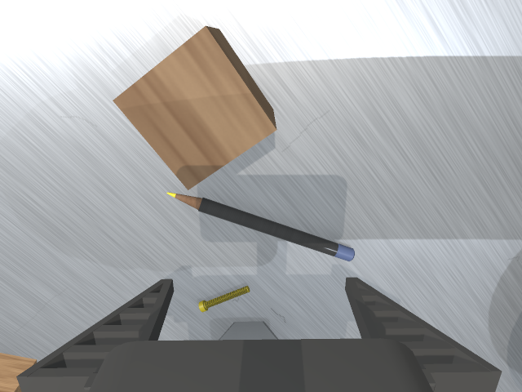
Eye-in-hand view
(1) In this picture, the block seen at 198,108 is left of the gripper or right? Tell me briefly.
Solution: Should be left.
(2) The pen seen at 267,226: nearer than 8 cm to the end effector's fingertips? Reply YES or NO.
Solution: YES
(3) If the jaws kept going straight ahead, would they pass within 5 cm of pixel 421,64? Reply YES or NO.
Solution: NO
